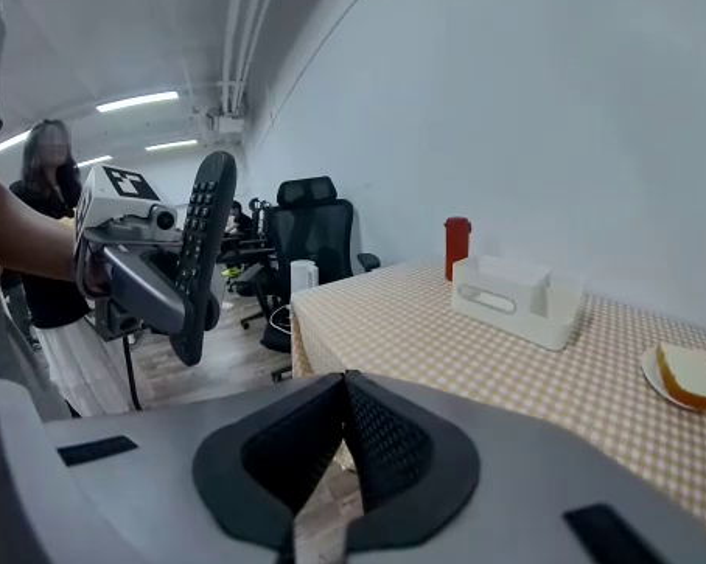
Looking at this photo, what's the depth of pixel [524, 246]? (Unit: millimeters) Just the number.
607

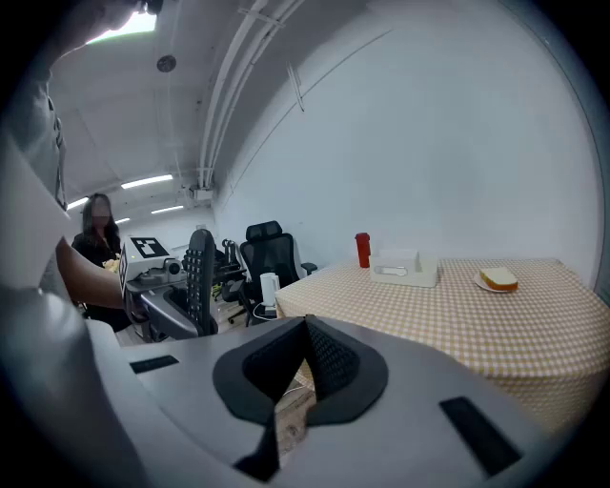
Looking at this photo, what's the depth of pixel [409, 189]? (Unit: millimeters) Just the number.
613

